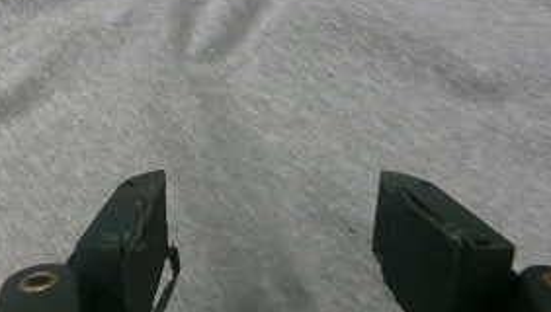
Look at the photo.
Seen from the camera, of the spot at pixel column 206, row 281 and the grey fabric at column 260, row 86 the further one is the grey fabric at column 260, row 86.
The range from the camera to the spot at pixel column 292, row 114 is 0.169 metres.
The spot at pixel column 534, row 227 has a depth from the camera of 0.154 metres.
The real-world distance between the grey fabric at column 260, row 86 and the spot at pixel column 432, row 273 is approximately 0.119 metres.
